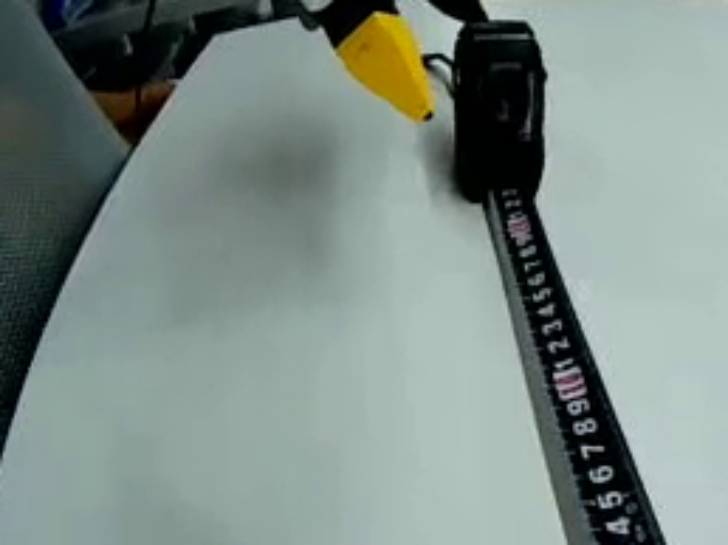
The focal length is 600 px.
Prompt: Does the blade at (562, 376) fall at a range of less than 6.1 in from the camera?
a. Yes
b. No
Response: b

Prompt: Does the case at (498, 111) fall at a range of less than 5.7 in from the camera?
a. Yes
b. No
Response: b

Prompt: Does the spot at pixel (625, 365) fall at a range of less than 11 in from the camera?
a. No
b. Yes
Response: b

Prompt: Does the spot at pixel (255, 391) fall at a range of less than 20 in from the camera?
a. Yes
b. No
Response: a

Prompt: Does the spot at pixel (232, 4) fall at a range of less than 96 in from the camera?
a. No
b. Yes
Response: b

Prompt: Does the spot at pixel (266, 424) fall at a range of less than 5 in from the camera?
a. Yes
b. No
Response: b

